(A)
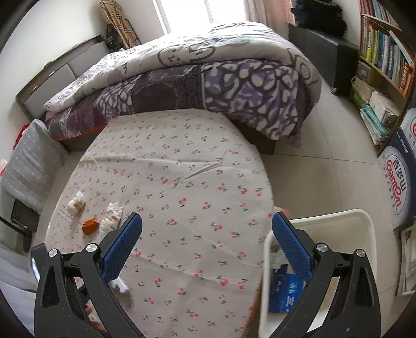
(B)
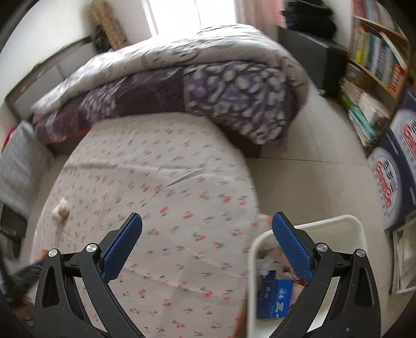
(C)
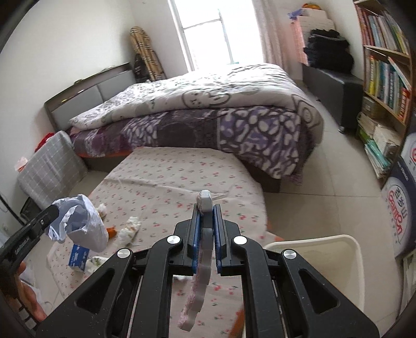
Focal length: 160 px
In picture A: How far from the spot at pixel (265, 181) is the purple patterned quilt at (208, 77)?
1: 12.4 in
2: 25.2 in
1
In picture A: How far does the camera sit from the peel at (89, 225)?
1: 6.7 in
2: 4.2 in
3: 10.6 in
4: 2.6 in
3
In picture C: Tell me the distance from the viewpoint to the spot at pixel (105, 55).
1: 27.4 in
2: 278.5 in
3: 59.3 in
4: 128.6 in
3
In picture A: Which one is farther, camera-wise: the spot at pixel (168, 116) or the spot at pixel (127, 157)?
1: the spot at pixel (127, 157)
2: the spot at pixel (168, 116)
2
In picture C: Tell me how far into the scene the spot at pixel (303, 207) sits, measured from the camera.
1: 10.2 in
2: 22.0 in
2
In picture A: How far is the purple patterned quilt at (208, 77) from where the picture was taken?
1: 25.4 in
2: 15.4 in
2
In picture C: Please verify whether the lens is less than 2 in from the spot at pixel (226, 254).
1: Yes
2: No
2
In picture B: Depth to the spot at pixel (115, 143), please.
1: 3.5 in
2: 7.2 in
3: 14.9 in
3
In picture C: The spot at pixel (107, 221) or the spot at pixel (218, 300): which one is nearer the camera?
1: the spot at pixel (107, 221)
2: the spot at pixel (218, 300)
2
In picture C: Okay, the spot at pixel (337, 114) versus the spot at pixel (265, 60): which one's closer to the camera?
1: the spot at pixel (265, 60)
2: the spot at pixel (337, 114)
2
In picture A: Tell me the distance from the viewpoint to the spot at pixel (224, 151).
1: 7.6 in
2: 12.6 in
2
